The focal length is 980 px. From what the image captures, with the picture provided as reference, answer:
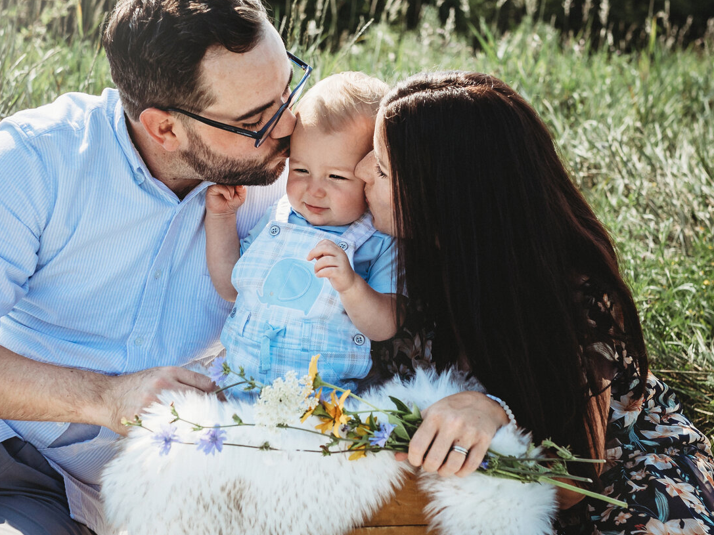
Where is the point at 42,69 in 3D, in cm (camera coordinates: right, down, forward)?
(-157, -99, 486)

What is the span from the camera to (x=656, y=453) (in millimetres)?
2448

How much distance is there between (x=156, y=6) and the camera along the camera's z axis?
265 cm

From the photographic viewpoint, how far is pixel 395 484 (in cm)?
207

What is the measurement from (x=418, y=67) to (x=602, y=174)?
4.97ft

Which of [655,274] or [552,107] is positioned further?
[552,107]

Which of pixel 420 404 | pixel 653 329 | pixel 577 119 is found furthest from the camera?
pixel 577 119

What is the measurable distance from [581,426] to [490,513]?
1.00ft

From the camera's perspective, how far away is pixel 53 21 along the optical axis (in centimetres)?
654

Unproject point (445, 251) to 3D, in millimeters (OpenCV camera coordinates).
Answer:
(203, -37, 2257)

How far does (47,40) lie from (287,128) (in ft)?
10.9

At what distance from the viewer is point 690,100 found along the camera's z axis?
632cm

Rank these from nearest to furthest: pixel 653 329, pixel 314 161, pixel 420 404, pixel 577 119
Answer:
1. pixel 420 404
2. pixel 314 161
3. pixel 653 329
4. pixel 577 119

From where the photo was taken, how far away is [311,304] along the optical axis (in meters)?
2.48

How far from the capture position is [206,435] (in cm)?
206

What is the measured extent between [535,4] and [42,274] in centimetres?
493

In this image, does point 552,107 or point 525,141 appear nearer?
point 525,141

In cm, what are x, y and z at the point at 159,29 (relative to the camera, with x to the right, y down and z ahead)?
(-53, -63, 261)

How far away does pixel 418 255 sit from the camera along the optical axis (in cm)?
229

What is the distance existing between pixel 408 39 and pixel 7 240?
16.3ft

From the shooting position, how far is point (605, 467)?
2.37m

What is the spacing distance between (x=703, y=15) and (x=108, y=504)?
2769 cm

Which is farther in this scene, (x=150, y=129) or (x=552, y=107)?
(x=552, y=107)
